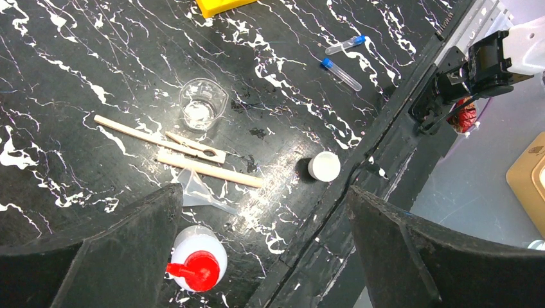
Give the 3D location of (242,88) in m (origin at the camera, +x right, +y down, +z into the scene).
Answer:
(-0.039, -0.107, 0.433)

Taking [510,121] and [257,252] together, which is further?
[510,121]

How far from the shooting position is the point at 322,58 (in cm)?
48.1

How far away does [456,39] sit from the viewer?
585mm

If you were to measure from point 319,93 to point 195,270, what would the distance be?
1.126ft

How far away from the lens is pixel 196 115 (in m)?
0.407

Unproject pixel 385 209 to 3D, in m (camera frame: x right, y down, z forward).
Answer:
(0.045, 0.020, 0.105)

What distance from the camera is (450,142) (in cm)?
54.2

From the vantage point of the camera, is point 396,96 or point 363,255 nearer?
point 363,255

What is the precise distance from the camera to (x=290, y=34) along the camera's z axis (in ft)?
1.535

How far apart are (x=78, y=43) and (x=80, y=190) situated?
198 mm

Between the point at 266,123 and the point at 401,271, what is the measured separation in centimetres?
36.1

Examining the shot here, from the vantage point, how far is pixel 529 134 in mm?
614

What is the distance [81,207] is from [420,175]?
54.4cm

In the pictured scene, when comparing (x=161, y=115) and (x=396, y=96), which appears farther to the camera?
(x=396, y=96)

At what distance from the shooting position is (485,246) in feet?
0.226

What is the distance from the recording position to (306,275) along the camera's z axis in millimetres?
429
